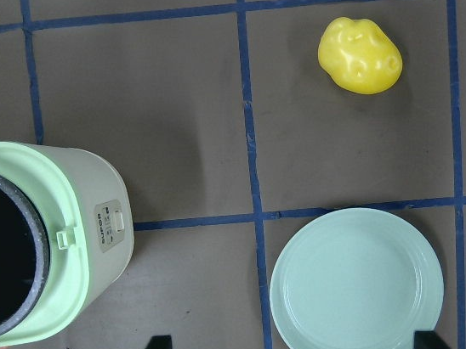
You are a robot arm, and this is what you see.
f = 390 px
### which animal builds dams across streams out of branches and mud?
Beavers build dams from branches and mud.

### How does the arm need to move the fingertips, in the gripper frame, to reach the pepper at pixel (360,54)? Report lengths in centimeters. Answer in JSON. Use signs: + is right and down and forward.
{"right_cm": 9.0, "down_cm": -18.4, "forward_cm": 26.4}

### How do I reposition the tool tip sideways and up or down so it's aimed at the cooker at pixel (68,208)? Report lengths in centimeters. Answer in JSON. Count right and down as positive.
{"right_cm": -16.4, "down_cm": -3.7}

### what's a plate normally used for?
It's normally used for holding or serving food.

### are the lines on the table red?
No, the lines on the table are blue.

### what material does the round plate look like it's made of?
Probably plastic

